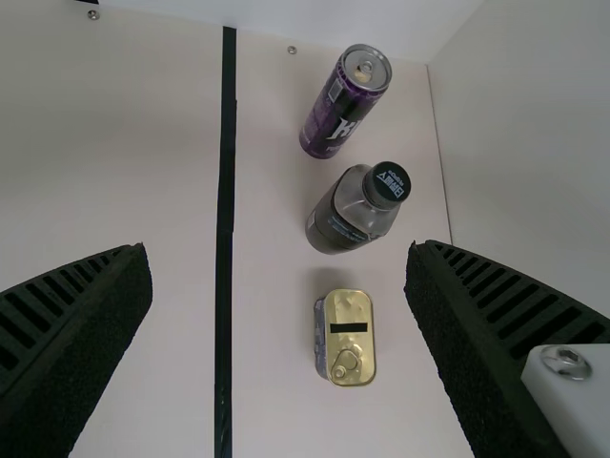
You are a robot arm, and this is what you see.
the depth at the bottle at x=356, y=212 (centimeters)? 34.8 cm
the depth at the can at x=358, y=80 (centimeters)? 36.4 cm
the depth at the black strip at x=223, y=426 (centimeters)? 38.3 cm
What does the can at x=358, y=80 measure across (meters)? 0.053 m
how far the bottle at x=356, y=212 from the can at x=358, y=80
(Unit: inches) 5.1 in
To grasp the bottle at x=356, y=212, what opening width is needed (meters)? 0.069 m
